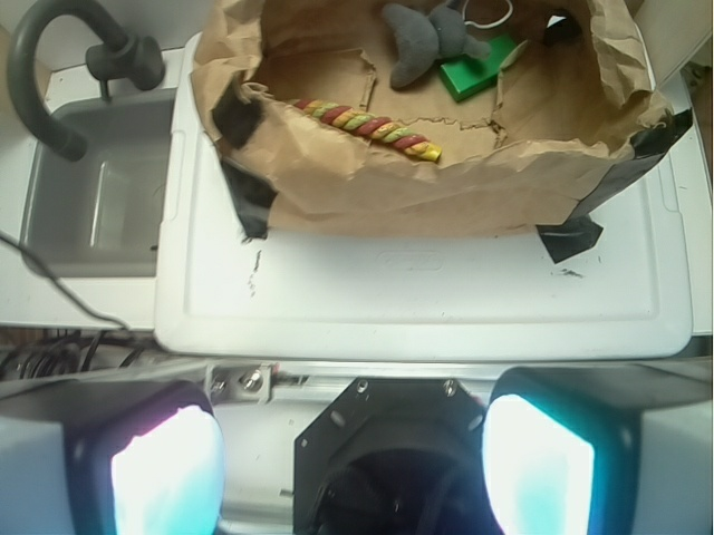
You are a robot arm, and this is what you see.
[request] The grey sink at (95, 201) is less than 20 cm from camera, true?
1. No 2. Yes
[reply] 1.
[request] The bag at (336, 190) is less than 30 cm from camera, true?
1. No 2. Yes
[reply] 2.
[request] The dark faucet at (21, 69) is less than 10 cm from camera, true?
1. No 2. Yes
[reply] 1.
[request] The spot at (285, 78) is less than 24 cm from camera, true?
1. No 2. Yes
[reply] 1.
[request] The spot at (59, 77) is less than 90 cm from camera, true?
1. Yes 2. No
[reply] 1.
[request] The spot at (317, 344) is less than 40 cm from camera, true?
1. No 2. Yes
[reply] 2.
